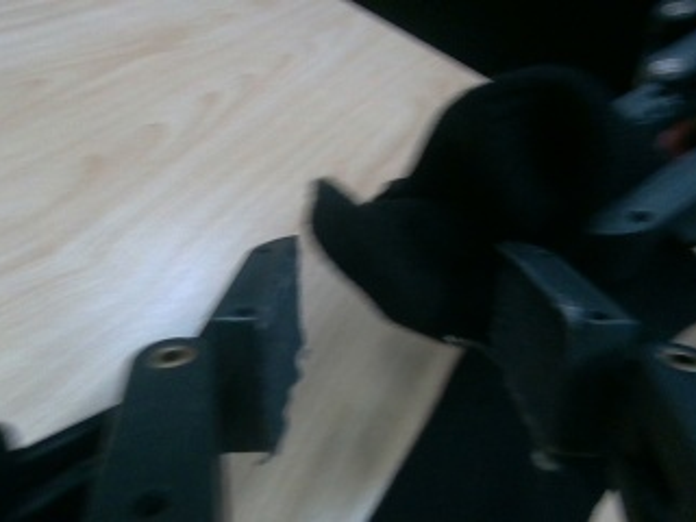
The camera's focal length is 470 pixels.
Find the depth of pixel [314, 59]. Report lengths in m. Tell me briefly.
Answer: 0.366 m.
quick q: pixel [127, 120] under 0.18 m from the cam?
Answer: no
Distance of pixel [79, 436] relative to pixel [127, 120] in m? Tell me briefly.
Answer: About 0.233 m, straight-line.
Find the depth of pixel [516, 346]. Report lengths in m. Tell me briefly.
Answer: Looks like 0.089 m.
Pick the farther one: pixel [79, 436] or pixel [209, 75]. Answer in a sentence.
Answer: Pixel [209, 75] is further away.
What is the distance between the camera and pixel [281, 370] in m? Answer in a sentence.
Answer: Its depth is about 0.087 m.
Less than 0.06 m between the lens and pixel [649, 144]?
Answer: no
